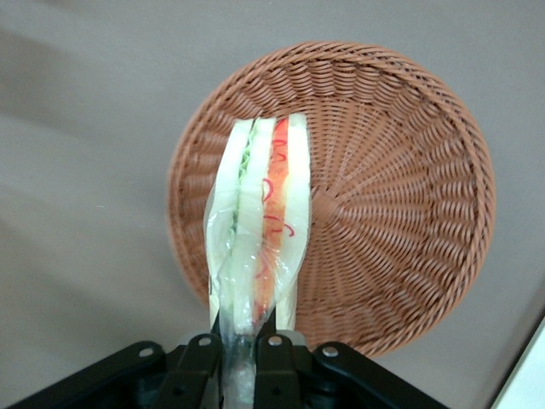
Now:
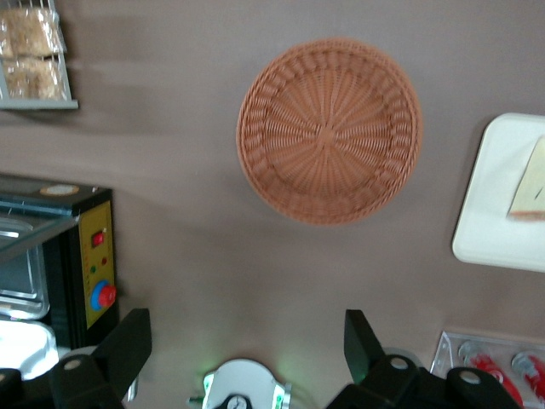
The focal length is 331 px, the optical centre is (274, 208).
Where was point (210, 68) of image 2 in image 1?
[165, 49]
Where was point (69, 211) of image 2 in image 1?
out of view
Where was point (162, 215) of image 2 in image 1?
[26, 257]
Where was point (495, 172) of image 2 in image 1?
out of view
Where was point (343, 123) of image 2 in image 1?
[355, 193]
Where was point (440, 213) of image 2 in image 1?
[471, 375]
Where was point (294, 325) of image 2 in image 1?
out of view
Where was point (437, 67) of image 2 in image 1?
[522, 147]
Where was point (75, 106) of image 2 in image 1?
out of view
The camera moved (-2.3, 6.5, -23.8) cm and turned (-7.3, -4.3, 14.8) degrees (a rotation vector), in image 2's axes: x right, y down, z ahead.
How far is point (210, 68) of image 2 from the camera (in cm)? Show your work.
In image 1: (165, 49)
Lens distortion: small
Corrected for the turn = (165, 49) rotated by (7.3, 4.3, -14.8) degrees = (142, 32)
Parallax in x = 142 − 210 = -68 px
Pixels from centre = 142 − 274 = -132 px
Depth = (focal length × move right − pixels from centre × move ahead) / parallax = (331 × (-2.3) − (-132) × (-23.8)) / (-68) = (-761.3 − 3141.6) / (-68) = -3902.9 / (-68) = 57.4 cm
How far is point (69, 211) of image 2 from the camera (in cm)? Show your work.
In image 1: out of view, so can't triangulate
Estimated depth ≈ 53.6 cm
